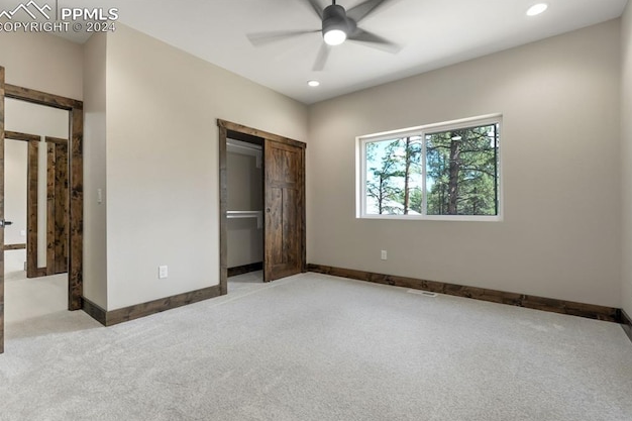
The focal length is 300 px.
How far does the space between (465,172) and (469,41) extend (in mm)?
1418

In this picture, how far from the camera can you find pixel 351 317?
2.87 m

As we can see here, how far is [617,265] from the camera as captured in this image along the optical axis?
2750 millimetres

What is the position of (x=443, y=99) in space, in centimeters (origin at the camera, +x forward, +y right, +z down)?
(372, 158, -137)

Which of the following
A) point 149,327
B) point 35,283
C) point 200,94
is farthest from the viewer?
point 35,283

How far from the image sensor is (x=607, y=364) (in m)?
1.96

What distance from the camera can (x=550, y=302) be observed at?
3.04 m

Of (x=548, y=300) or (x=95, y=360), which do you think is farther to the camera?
(x=548, y=300)

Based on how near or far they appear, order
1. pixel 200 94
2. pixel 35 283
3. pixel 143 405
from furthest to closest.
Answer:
pixel 35 283
pixel 200 94
pixel 143 405

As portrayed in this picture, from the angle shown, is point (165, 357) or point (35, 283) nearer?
point (165, 357)

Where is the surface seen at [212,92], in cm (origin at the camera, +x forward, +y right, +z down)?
(360, -124, -142)

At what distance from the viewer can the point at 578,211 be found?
2912 millimetres

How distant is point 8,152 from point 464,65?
8.06m

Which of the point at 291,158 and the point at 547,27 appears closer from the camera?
the point at 547,27

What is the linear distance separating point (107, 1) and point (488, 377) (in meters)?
3.95

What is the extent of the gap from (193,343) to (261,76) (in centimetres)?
327

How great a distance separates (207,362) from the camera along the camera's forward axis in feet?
6.56

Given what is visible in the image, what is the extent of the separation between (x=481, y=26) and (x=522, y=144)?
4.18 feet

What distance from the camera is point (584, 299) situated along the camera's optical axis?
9.48ft

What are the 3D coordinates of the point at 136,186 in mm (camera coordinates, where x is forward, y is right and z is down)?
(2906, -1739, -234)

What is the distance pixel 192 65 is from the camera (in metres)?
3.39

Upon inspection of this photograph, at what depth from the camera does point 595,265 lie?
284 cm

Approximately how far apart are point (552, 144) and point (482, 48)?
127 centimetres
